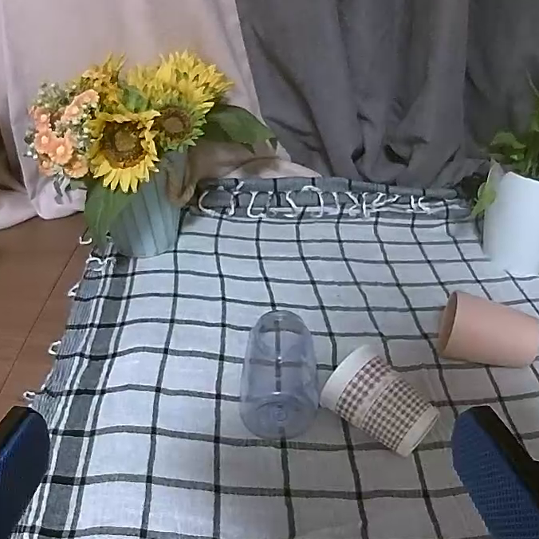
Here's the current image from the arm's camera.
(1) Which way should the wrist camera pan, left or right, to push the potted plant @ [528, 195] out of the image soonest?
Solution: Left
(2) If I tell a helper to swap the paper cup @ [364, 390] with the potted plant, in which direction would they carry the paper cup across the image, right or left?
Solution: Right
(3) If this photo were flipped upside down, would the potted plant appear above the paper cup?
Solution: No
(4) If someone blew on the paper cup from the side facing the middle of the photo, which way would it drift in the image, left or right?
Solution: Right
